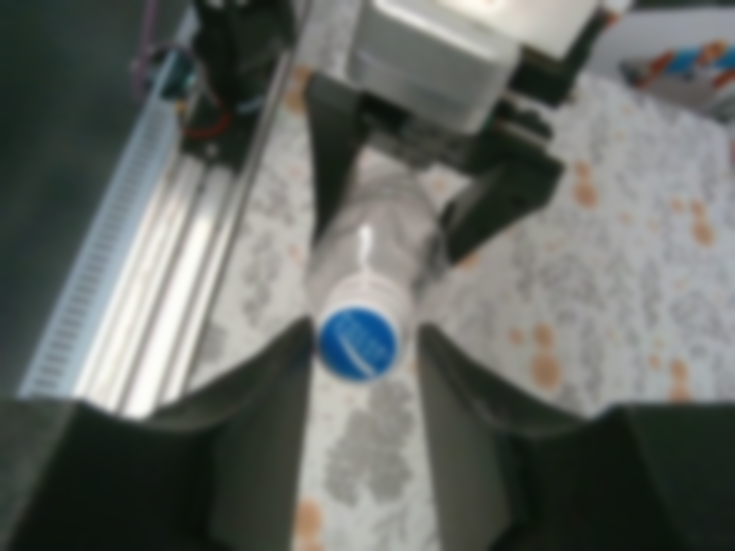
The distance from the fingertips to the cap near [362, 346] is 0.01 m.
